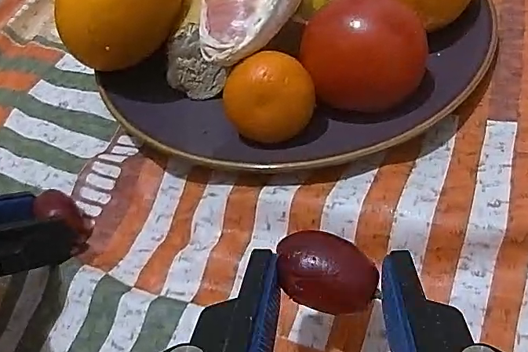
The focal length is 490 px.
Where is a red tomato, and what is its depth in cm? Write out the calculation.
Pixel: (363, 45)
Edge pixels: (300, 51), (427, 51)
Size in pixels = 427 - 300 = 127 px
Physical size ~ 4.7 cm
Depth = focal length * physical size / size in pixels = 490 * 4.7 / 127 = 18.1 cm
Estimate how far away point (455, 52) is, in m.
0.20
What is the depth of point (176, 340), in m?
0.14
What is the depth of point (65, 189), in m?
0.19
